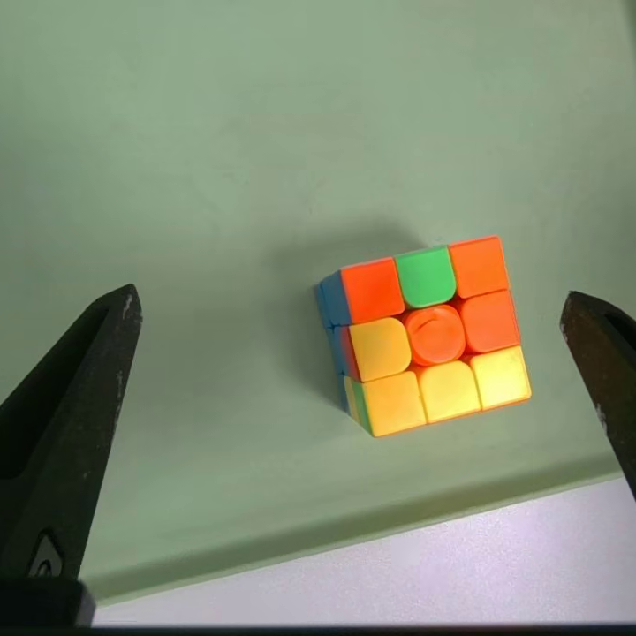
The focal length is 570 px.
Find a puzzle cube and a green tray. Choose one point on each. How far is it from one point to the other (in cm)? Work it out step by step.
Puzzle cube: pixel (434, 336), depth: about 18.2 cm
Green tray: pixel (201, 160), depth: about 23.2 cm
Difference across the image: about 10.9 cm
Depth difference = 23.2 - 18.2 = 5.0 cm
Distance = sqrt(difference across the image^2 + depth difference^2) = sqrt(10.9^2 + 5.0^2) = 12.0 cm
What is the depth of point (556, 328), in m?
0.25
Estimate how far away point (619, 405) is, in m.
0.10
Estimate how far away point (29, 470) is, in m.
0.07
